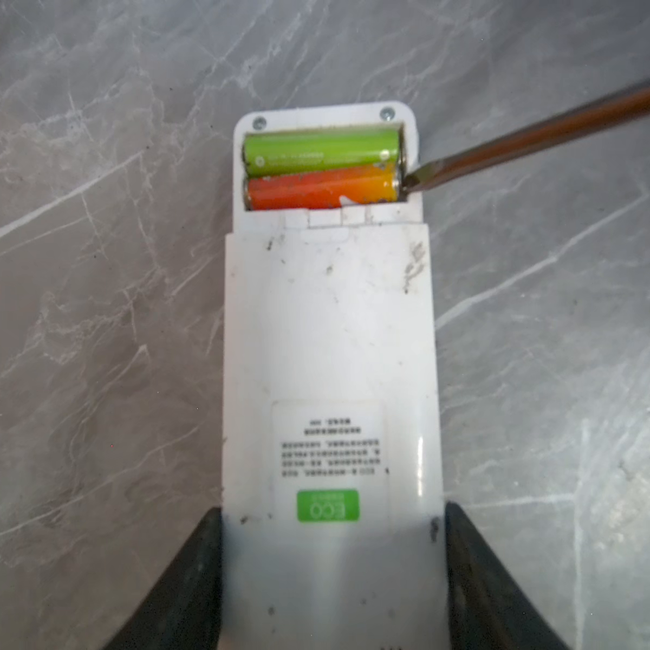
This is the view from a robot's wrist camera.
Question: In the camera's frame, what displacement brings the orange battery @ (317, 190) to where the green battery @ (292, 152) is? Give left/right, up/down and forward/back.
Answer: left by 1 cm / up by 1 cm / forward by 0 cm

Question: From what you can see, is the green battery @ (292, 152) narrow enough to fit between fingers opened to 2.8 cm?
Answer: yes

